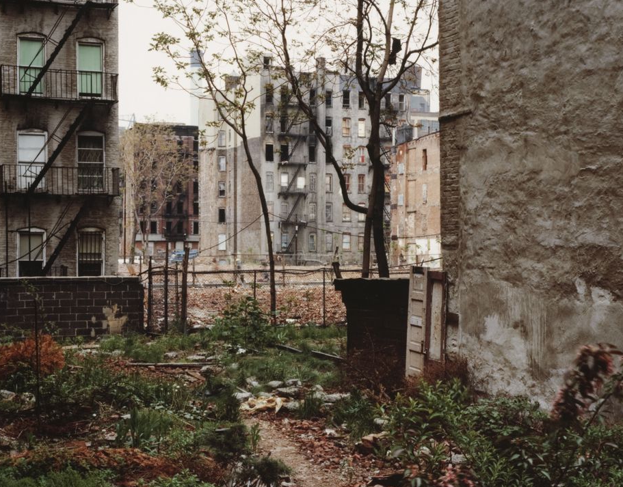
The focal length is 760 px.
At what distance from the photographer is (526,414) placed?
534cm

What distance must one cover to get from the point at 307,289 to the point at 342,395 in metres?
10.6

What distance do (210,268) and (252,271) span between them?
48.6 feet

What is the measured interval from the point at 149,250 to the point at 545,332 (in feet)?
79.7

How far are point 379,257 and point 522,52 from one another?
686 centimetres

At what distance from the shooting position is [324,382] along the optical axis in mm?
8416

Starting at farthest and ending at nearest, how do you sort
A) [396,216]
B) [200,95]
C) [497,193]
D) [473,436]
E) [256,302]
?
[396,216]
[200,95]
[256,302]
[497,193]
[473,436]

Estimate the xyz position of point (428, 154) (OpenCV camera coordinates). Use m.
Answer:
(5.41, -4.13, 34.97)

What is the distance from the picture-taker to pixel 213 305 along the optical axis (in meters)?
13.0

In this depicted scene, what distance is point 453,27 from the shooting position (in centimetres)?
730

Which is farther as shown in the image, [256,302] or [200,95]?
[200,95]

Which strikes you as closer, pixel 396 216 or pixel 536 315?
pixel 536 315

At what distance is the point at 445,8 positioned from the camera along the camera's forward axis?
291 inches

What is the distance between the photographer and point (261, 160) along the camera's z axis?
125 feet

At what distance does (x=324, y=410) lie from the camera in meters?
7.47

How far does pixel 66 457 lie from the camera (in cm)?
560

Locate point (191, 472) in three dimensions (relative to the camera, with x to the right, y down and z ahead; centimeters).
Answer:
(-86, 164, 537)

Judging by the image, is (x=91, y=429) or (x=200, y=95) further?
(x=200, y=95)

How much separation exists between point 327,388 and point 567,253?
3.41 meters

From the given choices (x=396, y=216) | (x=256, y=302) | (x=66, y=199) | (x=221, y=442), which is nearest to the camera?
(x=221, y=442)

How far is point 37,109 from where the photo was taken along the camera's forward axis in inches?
279

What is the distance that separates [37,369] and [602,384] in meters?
4.85

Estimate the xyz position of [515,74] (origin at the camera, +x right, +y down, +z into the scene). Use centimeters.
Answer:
(174, -143, 642)
